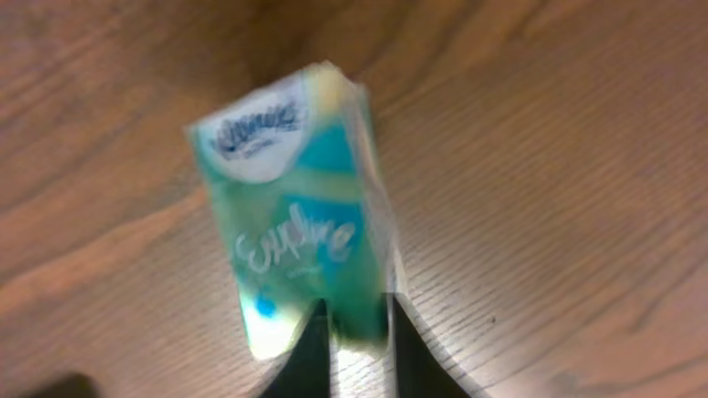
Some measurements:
### distance camera the surface at 24,110
Roughly 14.9 cm from the viewpoint.

### distance camera the surface at 663,112
Roughly 17.5 cm from the viewpoint.

### distance camera the surface at 568,327
Roughly 20.0 cm from the viewpoint.

### distance camera the surface at 602,18
Roughly 16.1 cm from the viewpoint.

### distance camera the surface at 80,136
Roughly 15.3 cm from the viewpoint.

### distance camera the surface at 643,264
Roughly 19.5 cm from the viewpoint.

